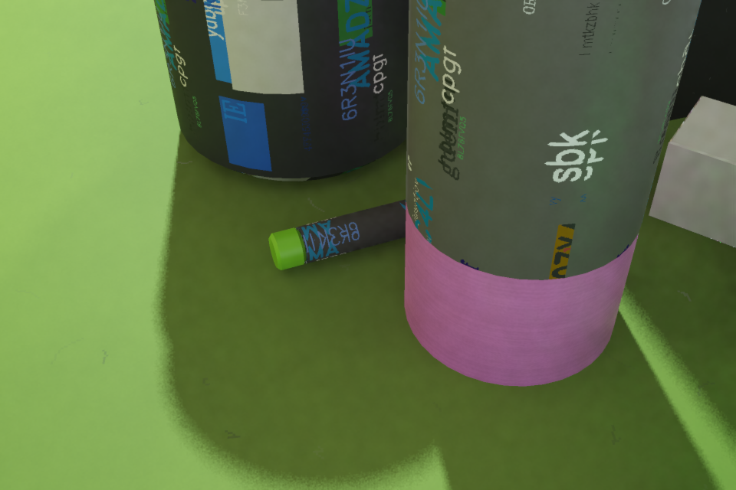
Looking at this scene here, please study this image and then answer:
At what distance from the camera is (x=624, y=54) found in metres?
0.16

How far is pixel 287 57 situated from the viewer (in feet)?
0.83

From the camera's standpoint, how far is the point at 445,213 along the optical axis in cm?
19.8

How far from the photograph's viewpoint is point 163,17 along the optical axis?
0.874 feet

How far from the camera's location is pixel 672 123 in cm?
31.2

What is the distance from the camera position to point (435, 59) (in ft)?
0.58

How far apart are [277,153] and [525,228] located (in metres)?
0.11

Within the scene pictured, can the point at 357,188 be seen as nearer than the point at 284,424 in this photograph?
No

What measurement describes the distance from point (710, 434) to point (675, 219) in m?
0.08

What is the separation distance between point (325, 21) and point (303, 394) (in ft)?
0.35

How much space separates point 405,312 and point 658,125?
9.3 centimetres

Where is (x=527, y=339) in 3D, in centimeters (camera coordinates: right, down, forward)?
(4.0, 2.4, 21.5)

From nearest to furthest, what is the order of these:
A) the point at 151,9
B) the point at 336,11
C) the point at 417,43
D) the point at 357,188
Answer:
the point at 417,43, the point at 336,11, the point at 357,188, the point at 151,9

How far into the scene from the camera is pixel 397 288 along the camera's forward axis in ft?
0.83

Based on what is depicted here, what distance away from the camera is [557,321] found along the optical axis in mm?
211

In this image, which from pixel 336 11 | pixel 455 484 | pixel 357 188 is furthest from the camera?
pixel 357 188

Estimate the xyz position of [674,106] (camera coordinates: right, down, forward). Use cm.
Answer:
(11.0, -5.0, 31.0)

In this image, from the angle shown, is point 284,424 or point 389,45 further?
point 389,45

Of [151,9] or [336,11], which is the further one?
[151,9]

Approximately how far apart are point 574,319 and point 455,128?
6.2cm

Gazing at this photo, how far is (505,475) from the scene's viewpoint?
0.682ft

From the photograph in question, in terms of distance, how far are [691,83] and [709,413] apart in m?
0.13

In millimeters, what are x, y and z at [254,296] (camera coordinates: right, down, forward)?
(-33, 15, 253)
